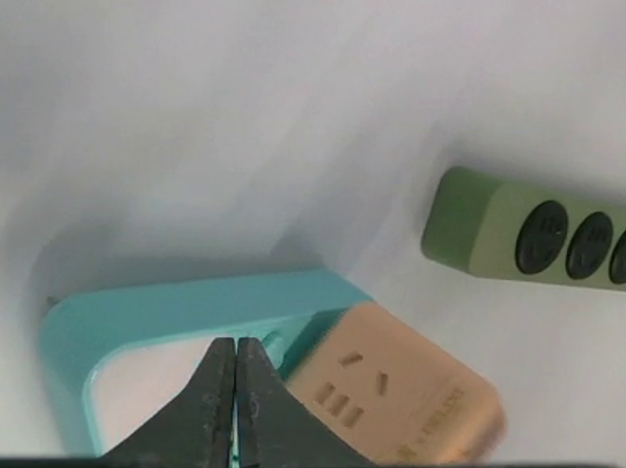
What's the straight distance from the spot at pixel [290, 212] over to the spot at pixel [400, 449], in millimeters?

102 mm.

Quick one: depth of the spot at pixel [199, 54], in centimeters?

20.8 cm.

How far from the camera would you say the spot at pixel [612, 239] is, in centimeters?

34.5 cm.

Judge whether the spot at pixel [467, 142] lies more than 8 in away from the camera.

Yes.

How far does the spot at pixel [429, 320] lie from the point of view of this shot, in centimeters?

32.5 cm.

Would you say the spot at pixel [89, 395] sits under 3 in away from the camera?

No.

